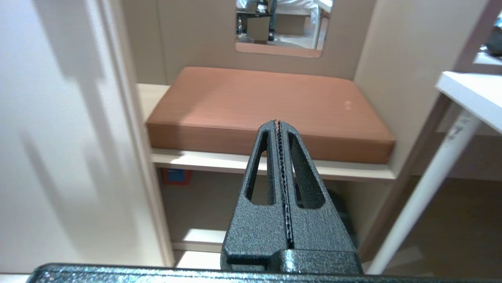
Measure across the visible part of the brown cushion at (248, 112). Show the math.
Actual span ≈ 66.8 cm
Endpoints: (156, 106), (383, 122)
Span in pixels = √((383 − 156)² + (122 − 106)²) = 228 px
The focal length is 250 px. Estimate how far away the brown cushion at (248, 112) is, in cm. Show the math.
Distance from the camera = focal length × actual span ÷ span in pixels = 250 × 66.8 ÷ 228 = 73.2 cm
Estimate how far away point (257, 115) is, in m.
0.72
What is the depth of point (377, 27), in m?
0.85
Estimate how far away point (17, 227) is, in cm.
67.3
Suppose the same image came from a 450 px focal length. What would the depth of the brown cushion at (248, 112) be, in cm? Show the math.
Distance from the camera = focal length × actual span ÷ span in pixels = 450 × 66.8 ÷ 228 = 131.8 cm
